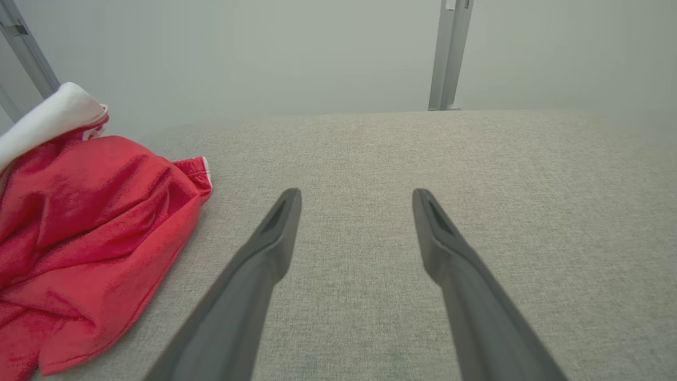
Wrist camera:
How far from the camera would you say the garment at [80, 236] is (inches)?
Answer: 7.5in
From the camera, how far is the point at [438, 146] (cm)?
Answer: 31.2cm
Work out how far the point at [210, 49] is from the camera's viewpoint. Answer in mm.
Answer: 594mm
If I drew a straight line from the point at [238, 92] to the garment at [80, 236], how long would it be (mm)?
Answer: 548mm
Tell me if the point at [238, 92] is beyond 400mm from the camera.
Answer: yes
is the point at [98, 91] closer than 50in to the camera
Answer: yes
